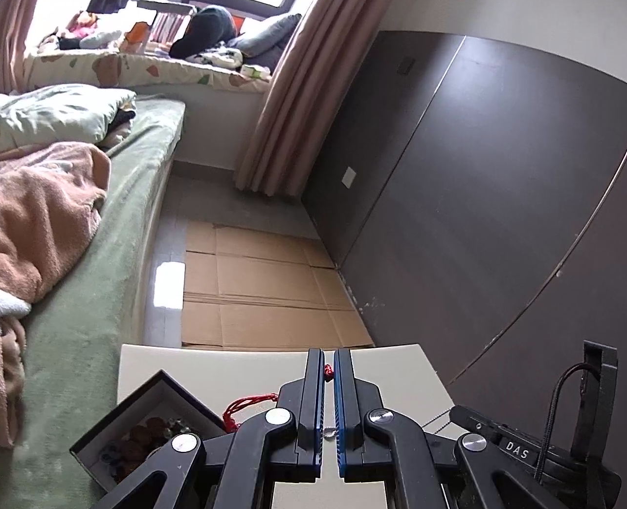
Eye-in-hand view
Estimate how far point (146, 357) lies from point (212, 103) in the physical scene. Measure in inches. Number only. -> 59.2
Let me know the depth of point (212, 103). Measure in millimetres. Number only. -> 1410
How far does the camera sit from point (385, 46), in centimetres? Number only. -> 129.1
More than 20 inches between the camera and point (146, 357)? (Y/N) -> N
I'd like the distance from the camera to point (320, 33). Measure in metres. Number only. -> 1.193
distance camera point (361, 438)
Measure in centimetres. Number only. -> 7.0
